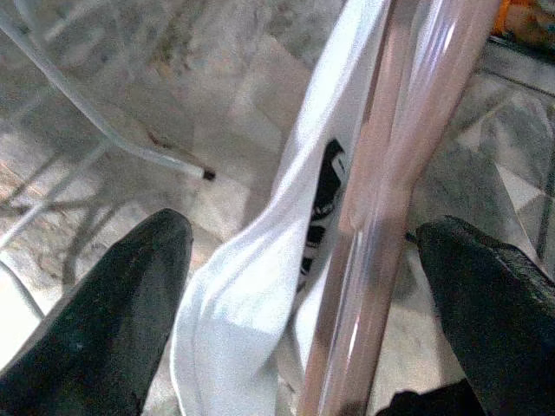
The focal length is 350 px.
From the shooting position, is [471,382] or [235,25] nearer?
[471,382]

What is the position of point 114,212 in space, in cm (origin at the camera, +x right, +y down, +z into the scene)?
(-37.2, 2.0, 79.6)

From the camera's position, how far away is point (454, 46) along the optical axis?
0.300 ft

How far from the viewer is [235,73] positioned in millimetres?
966

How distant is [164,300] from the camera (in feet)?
0.268

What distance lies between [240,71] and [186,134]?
24.5 centimetres

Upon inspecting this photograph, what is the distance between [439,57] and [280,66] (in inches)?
37.48

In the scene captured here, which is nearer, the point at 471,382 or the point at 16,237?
the point at 471,382

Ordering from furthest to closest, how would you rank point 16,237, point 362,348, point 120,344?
1. point 16,237
2. point 362,348
3. point 120,344

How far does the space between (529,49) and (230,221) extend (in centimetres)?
95.2

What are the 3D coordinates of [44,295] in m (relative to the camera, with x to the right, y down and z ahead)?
(-0.486, 0.189, 0.727)

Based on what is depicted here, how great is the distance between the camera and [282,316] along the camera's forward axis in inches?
6.86

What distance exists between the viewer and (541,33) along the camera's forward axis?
93.6 centimetres

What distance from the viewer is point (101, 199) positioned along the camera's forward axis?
806mm

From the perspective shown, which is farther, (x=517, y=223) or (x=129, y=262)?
(x=517, y=223)

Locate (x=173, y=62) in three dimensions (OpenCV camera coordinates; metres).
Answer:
(-0.291, -0.391, 0.972)

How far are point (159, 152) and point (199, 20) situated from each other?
0.470 metres

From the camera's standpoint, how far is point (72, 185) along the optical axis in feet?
2.676

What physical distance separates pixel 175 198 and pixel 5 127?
0.471 meters

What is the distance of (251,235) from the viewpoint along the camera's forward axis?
0.555 ft

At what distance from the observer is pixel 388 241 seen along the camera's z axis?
3.79 inches

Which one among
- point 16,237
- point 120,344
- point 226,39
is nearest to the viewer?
point 120,344
